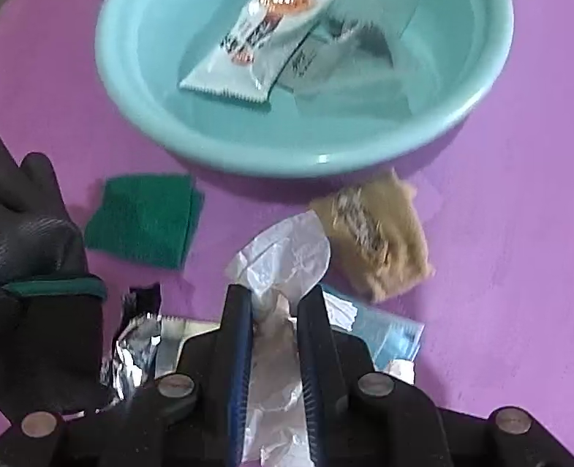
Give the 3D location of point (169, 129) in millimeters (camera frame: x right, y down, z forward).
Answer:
(-60, -52, 219)

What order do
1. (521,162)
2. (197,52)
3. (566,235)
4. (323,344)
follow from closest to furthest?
1. (323,344)
2. (566,235)
3. (521,162)
4. (197,52)

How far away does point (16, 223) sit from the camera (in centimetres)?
14.4

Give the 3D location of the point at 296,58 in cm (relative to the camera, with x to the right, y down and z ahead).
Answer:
(0.8, -13.8, 33.8)

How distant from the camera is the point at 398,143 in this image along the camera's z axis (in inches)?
7.92

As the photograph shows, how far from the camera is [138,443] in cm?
6.7

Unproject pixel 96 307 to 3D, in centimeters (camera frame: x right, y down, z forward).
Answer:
(-6.9, 2.9, 15.4)

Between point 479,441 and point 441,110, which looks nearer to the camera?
point 479,441

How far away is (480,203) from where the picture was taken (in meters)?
0.28

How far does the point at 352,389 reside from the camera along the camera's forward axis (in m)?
0.08

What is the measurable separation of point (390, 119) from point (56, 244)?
0.24m

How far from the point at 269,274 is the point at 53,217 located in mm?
92

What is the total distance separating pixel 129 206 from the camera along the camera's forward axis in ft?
1.00

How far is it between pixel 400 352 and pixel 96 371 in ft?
0.52

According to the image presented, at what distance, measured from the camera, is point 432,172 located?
0.965 ft

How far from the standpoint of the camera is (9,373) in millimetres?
129

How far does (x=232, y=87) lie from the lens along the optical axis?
0.31m

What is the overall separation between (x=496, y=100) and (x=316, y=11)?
158 mm

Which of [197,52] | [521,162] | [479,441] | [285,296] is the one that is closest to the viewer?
[479,441]

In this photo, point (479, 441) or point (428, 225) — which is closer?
point (479, 441)

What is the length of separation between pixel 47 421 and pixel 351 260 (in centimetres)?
19.9

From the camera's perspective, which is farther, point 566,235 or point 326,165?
point 566,235

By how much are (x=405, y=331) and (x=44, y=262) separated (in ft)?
0.63
